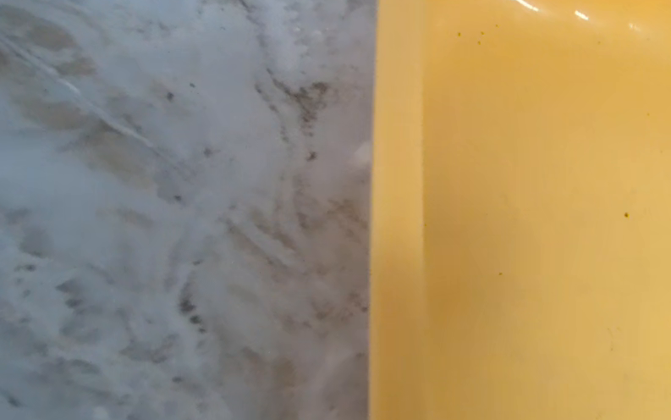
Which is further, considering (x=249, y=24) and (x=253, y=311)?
(x=249, y=24)

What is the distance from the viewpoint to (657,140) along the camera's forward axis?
16.3cm

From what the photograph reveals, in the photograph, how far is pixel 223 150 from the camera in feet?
0.54

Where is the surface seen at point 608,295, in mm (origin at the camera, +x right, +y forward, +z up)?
(77, 148, -23)

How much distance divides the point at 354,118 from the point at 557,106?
2.34 inches

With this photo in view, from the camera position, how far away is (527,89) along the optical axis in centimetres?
15.9

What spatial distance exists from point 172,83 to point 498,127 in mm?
86

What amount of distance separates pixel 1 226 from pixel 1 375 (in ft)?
0.10

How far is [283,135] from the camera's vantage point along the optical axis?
16.6 cm

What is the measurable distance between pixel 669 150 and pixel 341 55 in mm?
106

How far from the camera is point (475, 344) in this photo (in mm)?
140

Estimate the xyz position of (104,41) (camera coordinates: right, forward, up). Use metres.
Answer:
(-0.054, 0.168, 0.039)

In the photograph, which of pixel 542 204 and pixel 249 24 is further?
pixel 249 24

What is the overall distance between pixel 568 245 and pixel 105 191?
0.12 m

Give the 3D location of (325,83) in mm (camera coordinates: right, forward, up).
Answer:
(-1, 172, 33)

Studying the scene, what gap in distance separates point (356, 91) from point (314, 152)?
0.02 metres

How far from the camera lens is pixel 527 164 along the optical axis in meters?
0.15

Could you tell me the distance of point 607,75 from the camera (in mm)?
165

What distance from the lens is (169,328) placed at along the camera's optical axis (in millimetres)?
150

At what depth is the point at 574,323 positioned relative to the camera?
0.472 feet
